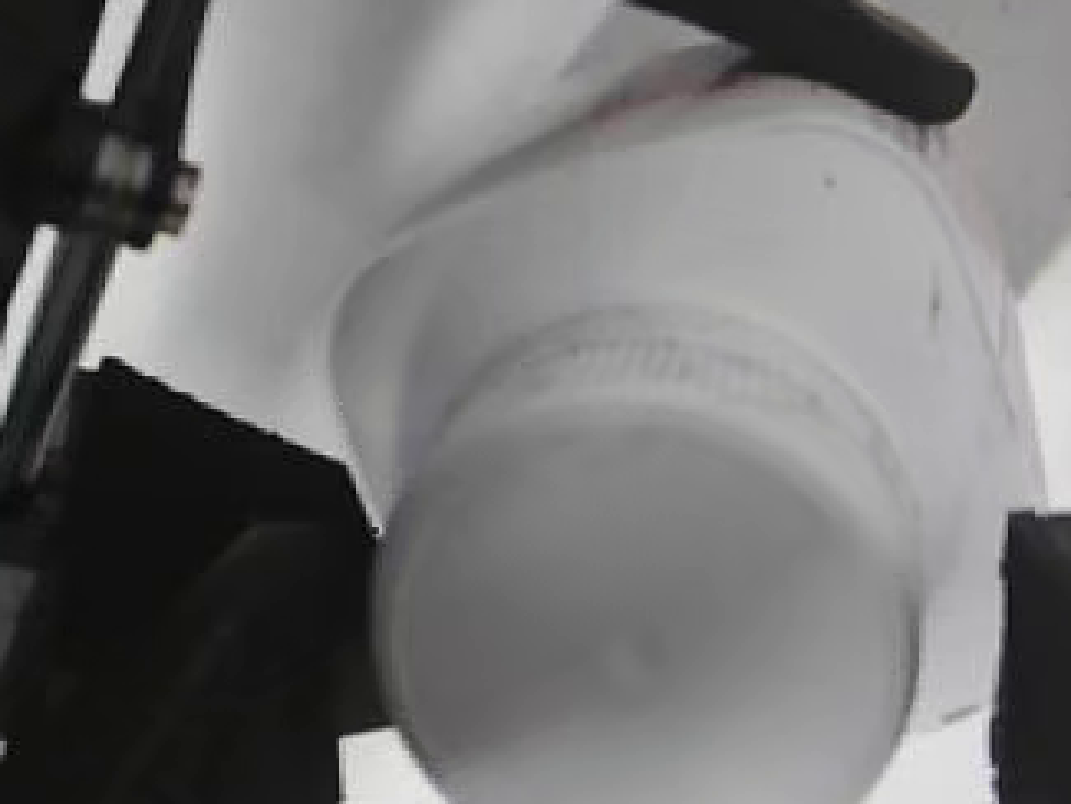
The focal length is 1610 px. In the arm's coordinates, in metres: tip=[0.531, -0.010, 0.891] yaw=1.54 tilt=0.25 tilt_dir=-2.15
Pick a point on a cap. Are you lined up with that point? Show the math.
Cap: at (650, 677)
Spot straight below the gripper: (671, 642)
Gap right in the picture ≈ 0.000 m
Gap up in the picture ≈ 0.002 m
Picture right, in the arm's axes = (cos(yaw), sin(yaw)) = (cos(1.54), sin(1.54)) = (0.031, 1.000)
Picture up, in the arm's axes = (-sin(yaw), cos(yaw)) = (-1.000, 0.031)
Move = gap right × picture right + gap up × picture up = 0.000 × (0.031, 1.000) + 0.002 × (-1.000, 0.031) = (-0.002, 0.000) m
Goal = tip + move = (0.531, -0.010) + (-0.002, 0.000) = (0.529, -0.010) m
Length of the move = √((-0.002)² + 0.000²) = 0.002 m
Lined up (within 0.02 m)? 0.002 < 0.02, so yes
